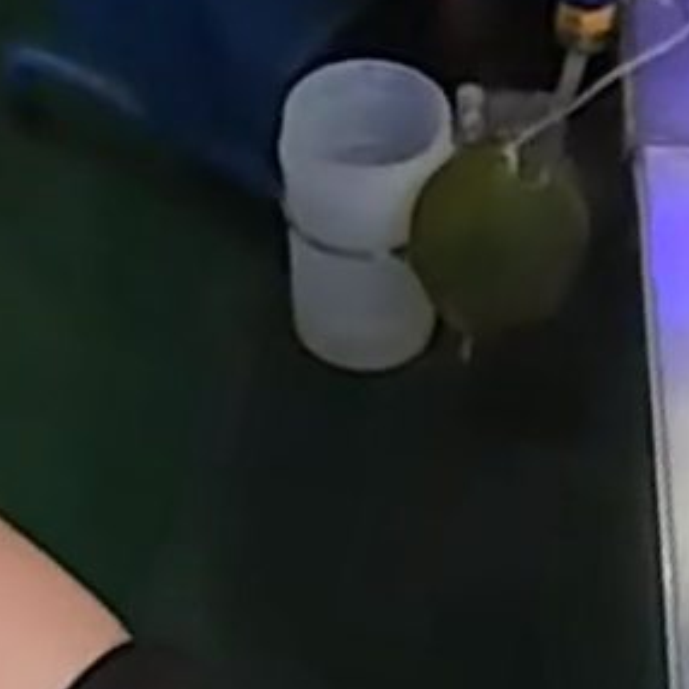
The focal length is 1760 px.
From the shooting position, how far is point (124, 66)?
1382 mm

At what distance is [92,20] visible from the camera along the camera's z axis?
1.382m

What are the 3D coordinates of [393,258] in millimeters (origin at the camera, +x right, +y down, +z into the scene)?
(21, -36, 734)

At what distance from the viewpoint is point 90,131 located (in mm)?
1482

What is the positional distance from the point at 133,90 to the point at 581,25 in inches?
29.77

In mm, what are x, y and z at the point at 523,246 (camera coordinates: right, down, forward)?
(71, -39, 698)

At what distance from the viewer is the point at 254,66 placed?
1.299m

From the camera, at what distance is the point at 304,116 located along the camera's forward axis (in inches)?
28.72

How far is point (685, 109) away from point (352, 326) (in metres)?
0.191

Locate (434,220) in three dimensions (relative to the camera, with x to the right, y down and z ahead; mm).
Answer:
(36, -49, 698)

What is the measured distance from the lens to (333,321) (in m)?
0.783

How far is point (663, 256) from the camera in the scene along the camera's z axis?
628mm

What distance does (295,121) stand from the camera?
28.77 inches

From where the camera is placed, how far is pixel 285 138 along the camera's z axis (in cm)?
72.7
